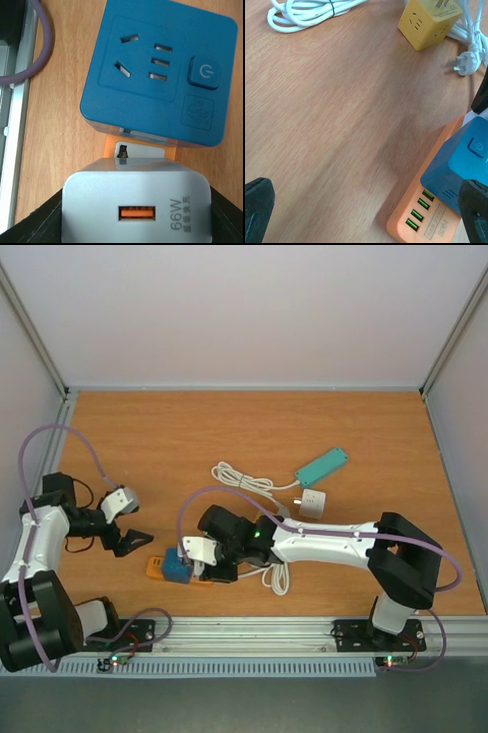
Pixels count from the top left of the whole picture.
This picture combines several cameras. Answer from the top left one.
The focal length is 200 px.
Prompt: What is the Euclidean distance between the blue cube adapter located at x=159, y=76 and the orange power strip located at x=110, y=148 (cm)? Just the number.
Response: 7.3

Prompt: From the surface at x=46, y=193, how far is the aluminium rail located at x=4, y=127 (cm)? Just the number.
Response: 6.6

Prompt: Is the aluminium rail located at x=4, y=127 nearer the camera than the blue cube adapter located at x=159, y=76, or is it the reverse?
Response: blue cube adapter

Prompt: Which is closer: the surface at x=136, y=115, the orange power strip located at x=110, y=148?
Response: surface at x=136, y=115

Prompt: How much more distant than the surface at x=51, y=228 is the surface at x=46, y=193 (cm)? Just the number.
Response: 10.0

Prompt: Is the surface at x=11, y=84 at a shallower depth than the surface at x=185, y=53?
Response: No

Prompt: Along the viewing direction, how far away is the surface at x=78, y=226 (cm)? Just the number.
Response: 6.6

